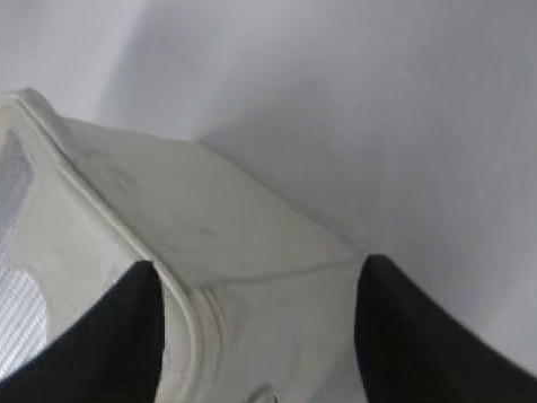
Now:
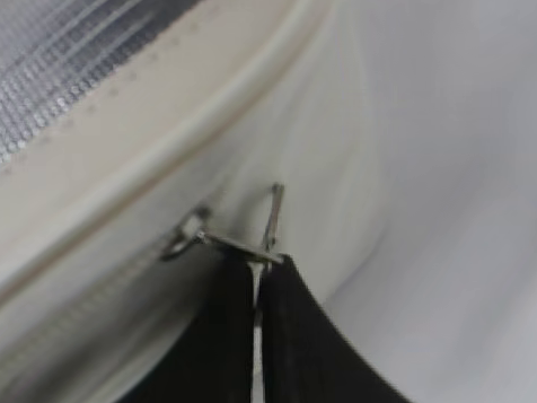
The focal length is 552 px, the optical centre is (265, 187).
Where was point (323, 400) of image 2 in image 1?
on the gripper
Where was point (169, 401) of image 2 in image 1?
on the gripper
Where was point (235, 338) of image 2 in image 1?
on the gripper
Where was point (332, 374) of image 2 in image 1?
on the gripper
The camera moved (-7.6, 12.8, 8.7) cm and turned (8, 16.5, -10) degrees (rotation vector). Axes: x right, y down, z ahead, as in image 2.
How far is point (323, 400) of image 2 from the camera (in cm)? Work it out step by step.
In image 1: it moves with the camera, so can't triangulate
Depth by eye ≈ 7.0 cm
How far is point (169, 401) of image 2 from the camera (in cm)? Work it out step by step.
In image 1: it moves with the camera, so can't triangulate
Depth by eye ≈ 7.0 cm
